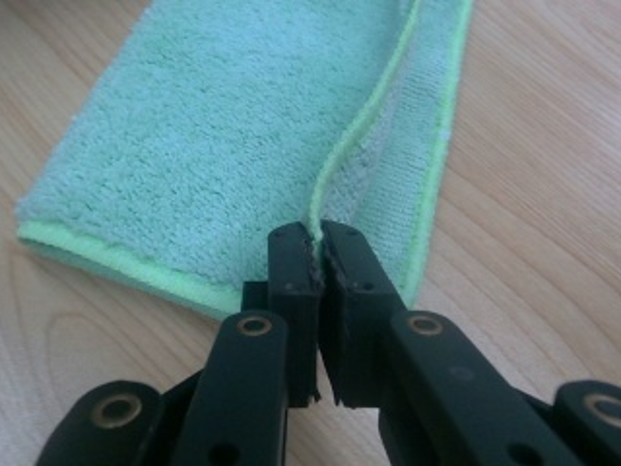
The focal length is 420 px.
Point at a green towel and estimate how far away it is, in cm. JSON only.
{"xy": [262, 121], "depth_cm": 15.6}
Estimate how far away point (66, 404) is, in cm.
12.0
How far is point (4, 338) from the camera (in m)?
0.127
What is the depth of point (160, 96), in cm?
16.1
